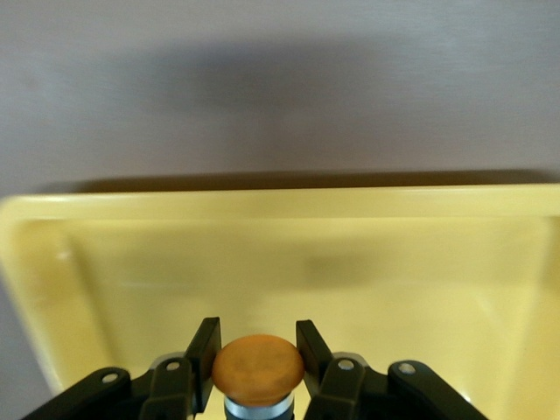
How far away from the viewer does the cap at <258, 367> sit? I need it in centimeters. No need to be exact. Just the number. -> 13
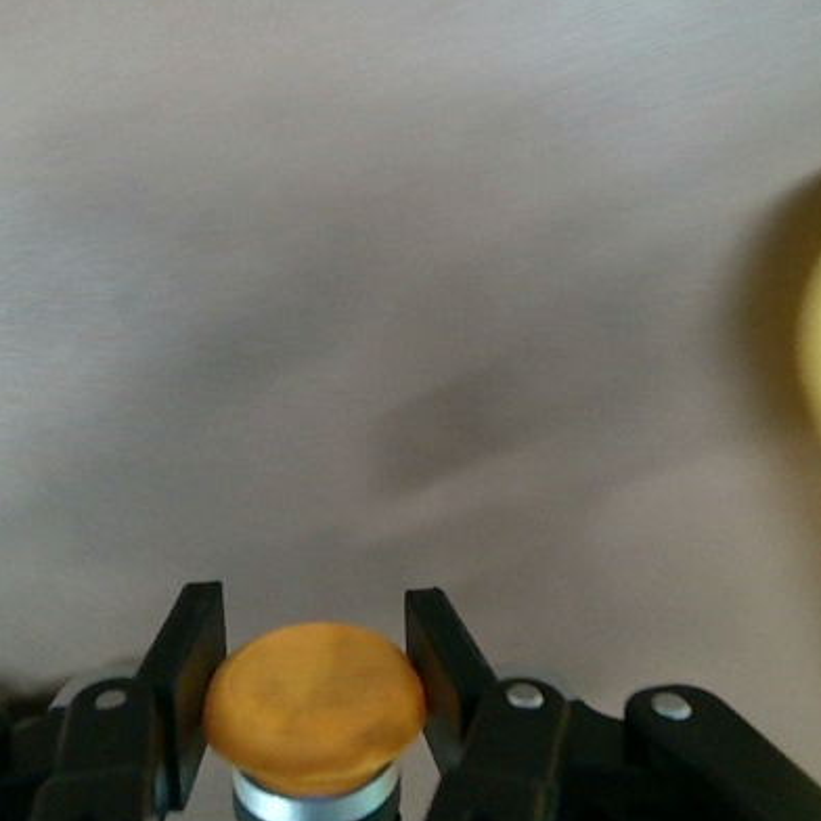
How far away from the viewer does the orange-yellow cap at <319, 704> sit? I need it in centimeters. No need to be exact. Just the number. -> 13
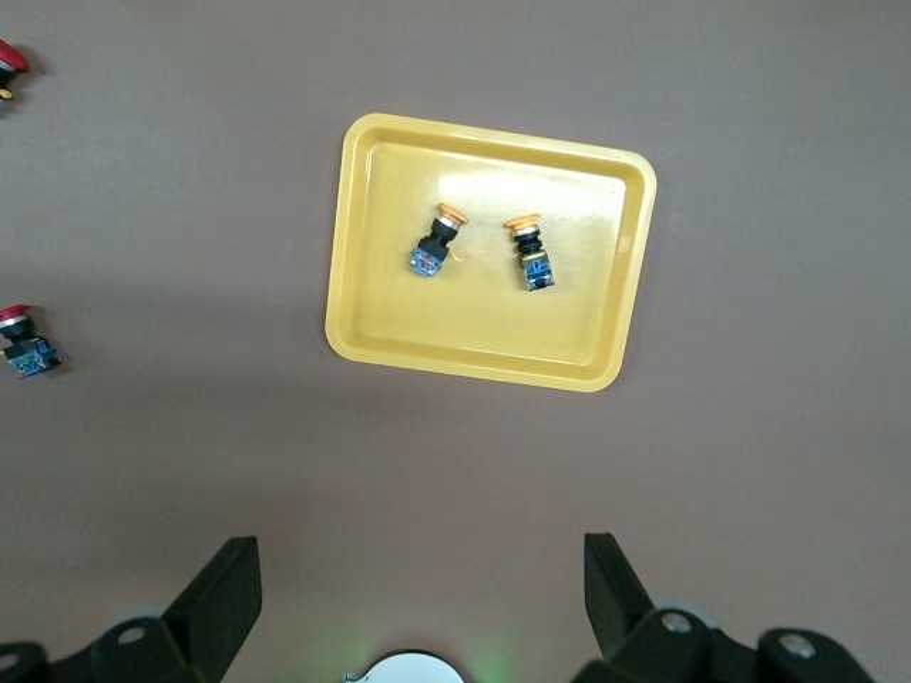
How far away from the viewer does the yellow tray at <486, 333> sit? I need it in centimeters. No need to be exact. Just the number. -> 64
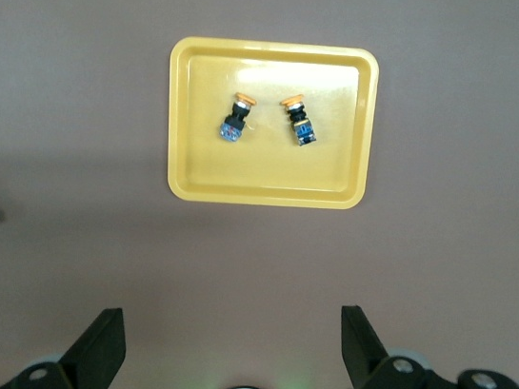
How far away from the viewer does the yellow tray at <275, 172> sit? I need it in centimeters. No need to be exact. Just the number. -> 65
